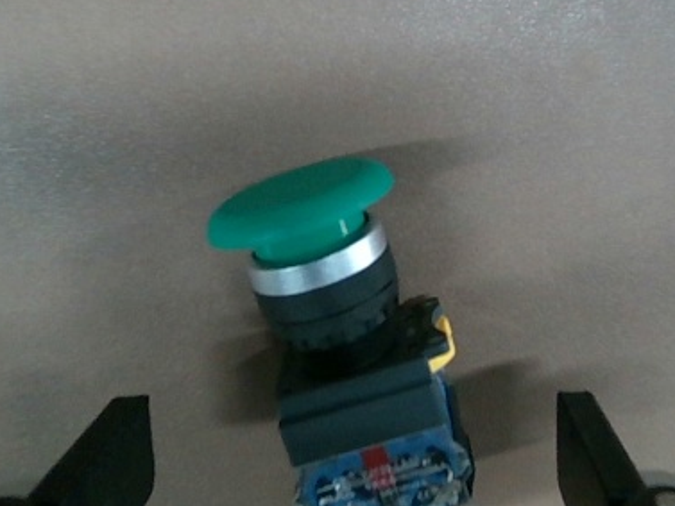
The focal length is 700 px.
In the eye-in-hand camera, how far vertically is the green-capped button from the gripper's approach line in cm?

5.1 cm up

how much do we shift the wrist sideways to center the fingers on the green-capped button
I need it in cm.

0.9 cm left

